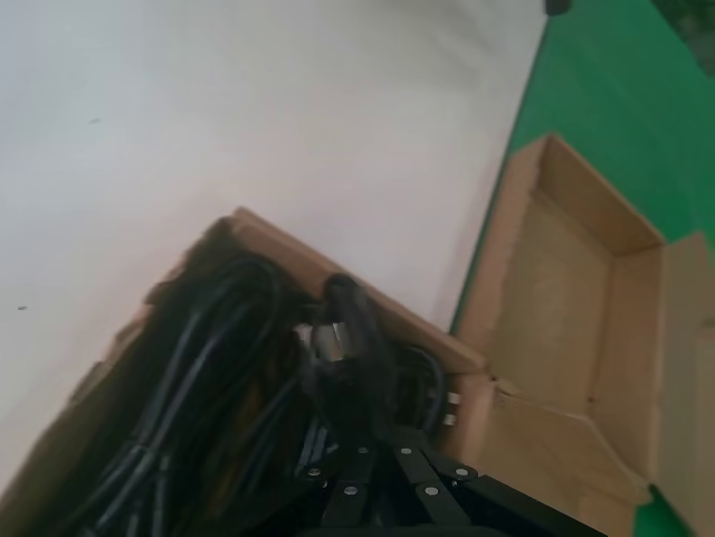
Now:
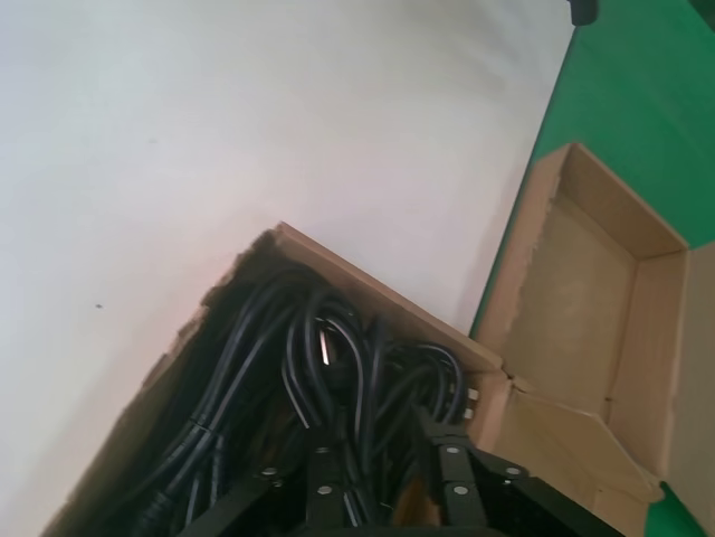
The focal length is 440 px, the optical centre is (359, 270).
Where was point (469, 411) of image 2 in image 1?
[451, 416]
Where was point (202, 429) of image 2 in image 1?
[143, 448]
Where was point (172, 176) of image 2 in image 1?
[115, 160]
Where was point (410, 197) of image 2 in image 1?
[383, 189]
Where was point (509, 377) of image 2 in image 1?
[493, 379]
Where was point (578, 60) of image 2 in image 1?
[550, 55]
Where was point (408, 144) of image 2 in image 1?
[379, 133]
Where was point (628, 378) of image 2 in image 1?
[610, 377]
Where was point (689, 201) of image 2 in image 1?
[661, 198]
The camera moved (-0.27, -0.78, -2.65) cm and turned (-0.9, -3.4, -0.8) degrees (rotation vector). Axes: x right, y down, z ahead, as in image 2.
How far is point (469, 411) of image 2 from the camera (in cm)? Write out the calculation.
Same point in image 1: (451, 416)
Lens distortion: small
Corrected for the turn = (451, 416) rotated by (0.9, 3.4, 0.8) degrees = (476, 412)
Parallax in x = 476 − 469 = 7 px, too small to triangulate
Depth by eye ≈ 29.2 cm
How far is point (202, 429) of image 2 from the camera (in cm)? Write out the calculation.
Same point in image 1: (143, 448)
Lens distortion: small
Corrected for the turn = (143, 448) rotated by (0.9, 3.4, 0.8) degrees = (173, 433)
Parallax in x = 173 − 202 = -29 px
Pixels from centre = 173 − 359 = -186 px
Depth = (focal length × move right − pixels from centre × move ahead) / parallax = (440 × (-0.27) − (-186) × (-2.65)) / (-29) = (-118.8 − 492.9) / (-29) = -611.7 / (-29) = 21.1 cm
